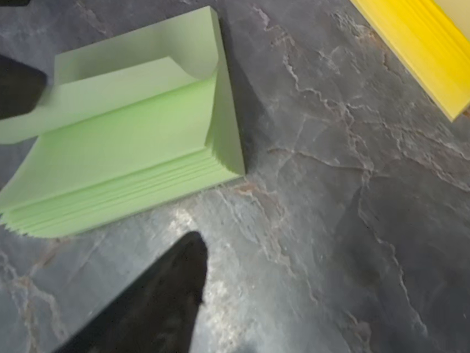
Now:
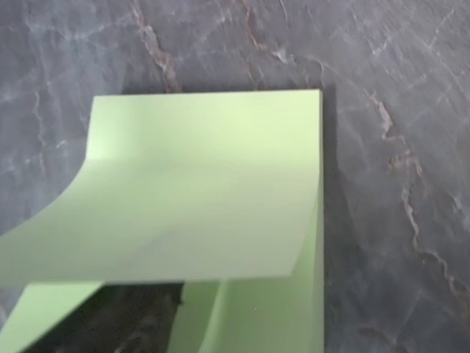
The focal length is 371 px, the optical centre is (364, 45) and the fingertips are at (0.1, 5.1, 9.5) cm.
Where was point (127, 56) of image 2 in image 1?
[76, 33]
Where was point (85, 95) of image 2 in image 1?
[50, 66]
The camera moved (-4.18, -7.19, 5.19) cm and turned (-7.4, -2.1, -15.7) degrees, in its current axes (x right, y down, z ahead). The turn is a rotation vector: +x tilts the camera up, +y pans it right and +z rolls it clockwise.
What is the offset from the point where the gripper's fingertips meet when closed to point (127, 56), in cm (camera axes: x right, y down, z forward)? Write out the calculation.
In image 1: (76, 33)
Lens distortion: small
Without the rotation = (76, 33) rotated by (7.4, 2.1, 15.7) degrees = (110, -90)
Shift in y = -90 − 56 = -146 px
Pixels from centre = -90 − 45 = -135 px
Depth = (focal length × move down − pixels from centre × move ahead) ÷ shift = (371 × (-7.19) − (-135) × 5.19) ÷ (-146) = (-2667.49 − (-700.65)) ÷ (-146) = -1966.84 ÷ (-146) = 13.5 cm
Right of the camera = (x − centre x) × depth ÷ focal length = (127 − 364) × 13.5 ÷ 371 = -8.6 cm
Down from the camera = (y − centre y) × depth ÷ focal length = (56 − 45) × 13.5 ÷ 371 = 0.4 cm
Offset = (right, down, depth) − fingertips = (-8.6, 0.4, 13.5) − (0.1, 5.1, 9.5) = (-8.7, -4.7, 4.0) cm
If I closed now, would that point be between the fingertips? no
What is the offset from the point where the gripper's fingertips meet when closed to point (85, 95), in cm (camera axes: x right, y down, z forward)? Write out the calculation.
In image 1: (50, 66)
Lens distortion: small
Without the rotation = (50, 66) rotated by (7.4, 2.1, 15.7) degrees = (80, -64)
Shift in y = -64 − 95 = -159 px
Pixels from centre = -64 − 45 = -109 px
Depth = (focal length × move down − pixels from centre × move ahead) ÷ shift = (371 × (-7.19) − (-109) × 5.19) ÷ (-159) = (-2667.49 − (-565.71)) ÷ (-159) = -2101.78 ÷ (-159) = 13.2 cm
Right of the camera = (x − centre x) × depth ÷ focal length = (85 − 364) × 13.2 ÷ 371 = -9.9 cm
Down from the camera = (y − centre y) × depth ÷ focal length = (95 − 45) × 13.2 ÷ 371 = 1.8 cm
Offset = (right, down, depth) − fingertips = (-9.9, 1.8, 13.2) − (0.1, 5.1, 9.5) = (-10.0, -3.3, 3.7) cm
If I closed now, would that point be between the fingertips? no
